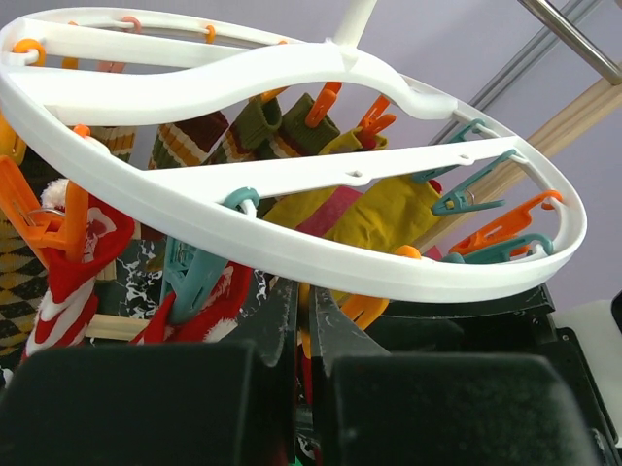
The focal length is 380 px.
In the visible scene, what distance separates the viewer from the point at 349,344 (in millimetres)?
82

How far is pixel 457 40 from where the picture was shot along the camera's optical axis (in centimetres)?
69.2

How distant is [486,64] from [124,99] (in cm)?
80.0

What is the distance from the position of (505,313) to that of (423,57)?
2.160 ft

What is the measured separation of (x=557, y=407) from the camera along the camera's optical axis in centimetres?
3.1

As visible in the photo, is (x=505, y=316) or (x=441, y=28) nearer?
(x=505, y=316)

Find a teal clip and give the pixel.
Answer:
(190, 277)

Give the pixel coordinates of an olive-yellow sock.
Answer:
(398, 218)

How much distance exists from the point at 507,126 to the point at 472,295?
79.6 centimetres

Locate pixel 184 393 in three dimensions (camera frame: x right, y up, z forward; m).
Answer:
(-0.013, -0.016, 0.037)

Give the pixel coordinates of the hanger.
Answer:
(145, 189)

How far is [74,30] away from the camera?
179mm

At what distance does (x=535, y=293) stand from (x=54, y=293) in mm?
216

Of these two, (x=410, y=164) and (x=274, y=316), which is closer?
(x=274, y=316)

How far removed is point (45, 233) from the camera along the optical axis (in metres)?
0.153

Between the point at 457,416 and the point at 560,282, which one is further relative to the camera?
the point at 560,282

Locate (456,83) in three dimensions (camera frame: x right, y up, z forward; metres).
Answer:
(0.297, 0.317, 0.776)

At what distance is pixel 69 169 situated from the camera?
0.120 meters

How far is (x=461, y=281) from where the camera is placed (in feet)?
0.425

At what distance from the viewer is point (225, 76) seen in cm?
18.0
